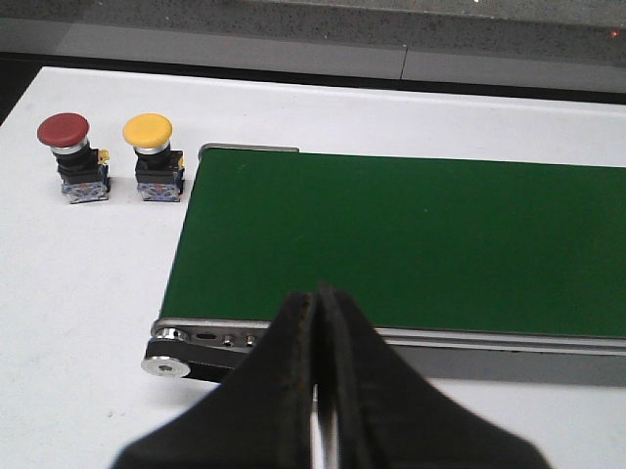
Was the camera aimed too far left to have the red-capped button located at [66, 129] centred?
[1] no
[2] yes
1
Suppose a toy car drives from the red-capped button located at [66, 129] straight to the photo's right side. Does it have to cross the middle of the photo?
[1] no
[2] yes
2
